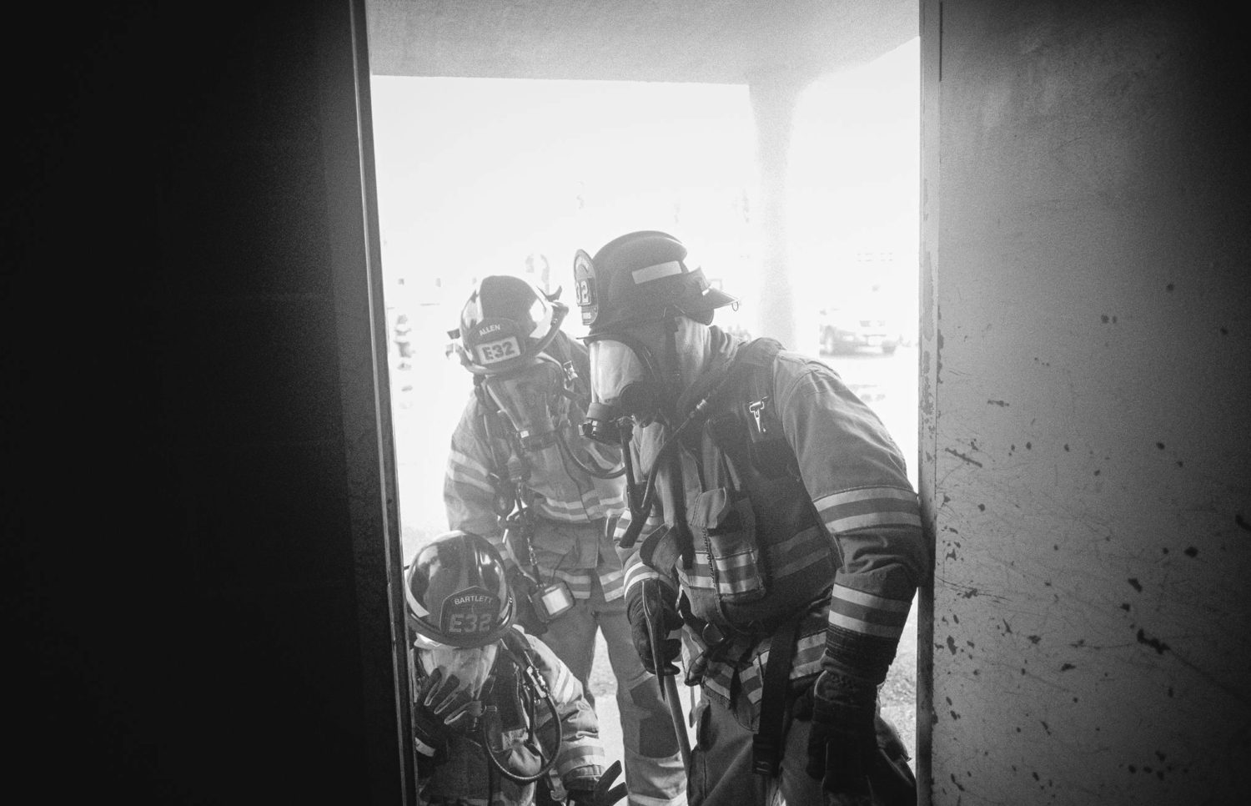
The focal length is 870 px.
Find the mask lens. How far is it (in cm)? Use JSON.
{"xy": [530, 400], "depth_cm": 215.9}
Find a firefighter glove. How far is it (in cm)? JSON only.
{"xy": [655, 625], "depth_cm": 152.4}
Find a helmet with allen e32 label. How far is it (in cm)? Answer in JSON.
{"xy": [507, 324], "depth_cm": 209.6}
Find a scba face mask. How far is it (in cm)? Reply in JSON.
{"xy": [620, 385], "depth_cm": 153.4}
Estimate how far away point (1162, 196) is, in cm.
73.2
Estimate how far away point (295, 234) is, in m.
0.879
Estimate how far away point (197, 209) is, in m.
0.862
